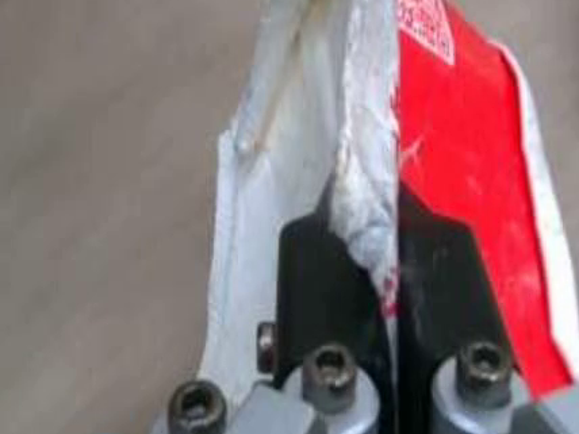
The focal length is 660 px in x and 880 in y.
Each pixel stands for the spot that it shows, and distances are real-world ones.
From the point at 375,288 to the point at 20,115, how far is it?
0.210m

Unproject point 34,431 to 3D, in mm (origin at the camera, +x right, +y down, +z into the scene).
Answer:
(-78, 49, 203)

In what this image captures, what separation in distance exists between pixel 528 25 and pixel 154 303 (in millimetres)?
292

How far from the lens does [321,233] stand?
117mm

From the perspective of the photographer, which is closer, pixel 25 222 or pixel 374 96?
pixel 374 96

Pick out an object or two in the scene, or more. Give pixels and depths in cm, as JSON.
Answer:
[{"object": "crumpled red-and-white wrapper", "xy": [452, 126], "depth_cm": 16.9}]

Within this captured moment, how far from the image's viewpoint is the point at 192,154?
0.283m

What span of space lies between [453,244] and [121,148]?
190mm

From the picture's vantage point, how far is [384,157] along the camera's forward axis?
115 millimetres

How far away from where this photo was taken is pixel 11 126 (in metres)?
0.269

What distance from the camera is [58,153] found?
267 millimetres

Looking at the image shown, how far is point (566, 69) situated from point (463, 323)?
336 millimetres

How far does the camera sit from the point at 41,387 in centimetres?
21.1

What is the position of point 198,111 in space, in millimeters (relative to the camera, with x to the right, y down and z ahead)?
(-41, -36, 299)

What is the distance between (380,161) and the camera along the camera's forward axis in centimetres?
11.4

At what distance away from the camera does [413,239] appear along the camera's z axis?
0.117m
